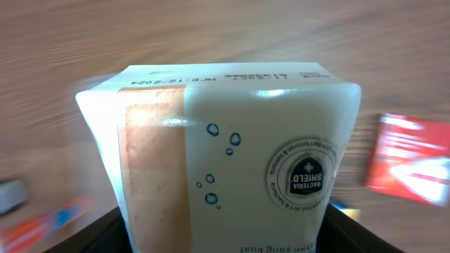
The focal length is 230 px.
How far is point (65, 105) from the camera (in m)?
0.354
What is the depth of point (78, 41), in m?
0.347
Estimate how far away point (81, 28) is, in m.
0.345
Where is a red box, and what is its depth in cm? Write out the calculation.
Position in the image: (410, 166)
Endpoints: (406, 197), (421, 120)
Apparent size = √((421 - 406)² + (197 - 120)²) = 78 px
Actual size ≈ 8.6 cm
Distance = focal length · actual size / apparent size = 230 · 8.6 / 78 = 25.4 cm
